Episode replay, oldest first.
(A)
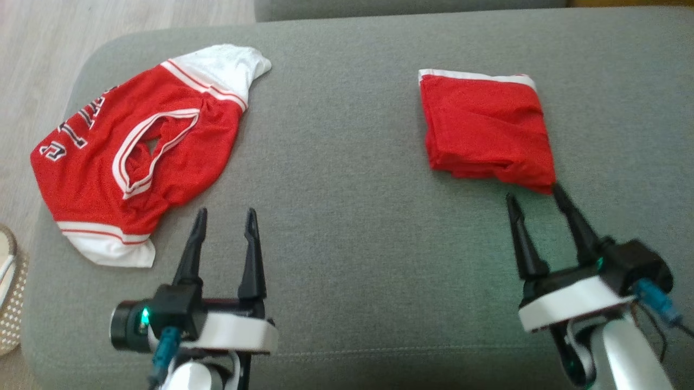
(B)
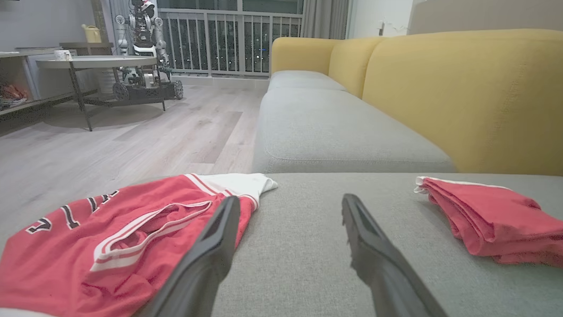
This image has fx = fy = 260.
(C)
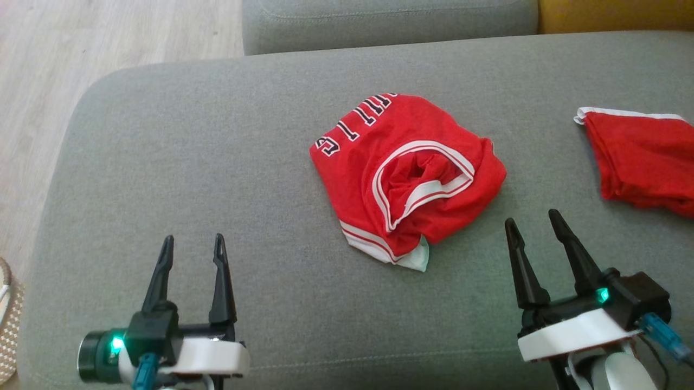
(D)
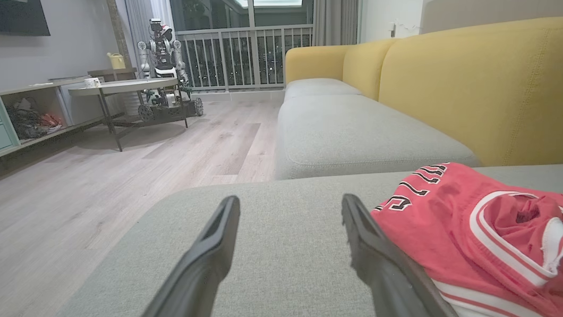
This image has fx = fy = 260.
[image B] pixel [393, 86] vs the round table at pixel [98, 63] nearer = Pixel [393, 86]
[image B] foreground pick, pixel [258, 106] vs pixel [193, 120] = Pixel [193, 120]
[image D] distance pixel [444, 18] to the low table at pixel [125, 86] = 2.15 m
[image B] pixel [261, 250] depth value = 0.29 m
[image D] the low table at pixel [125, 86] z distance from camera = 1.95 m
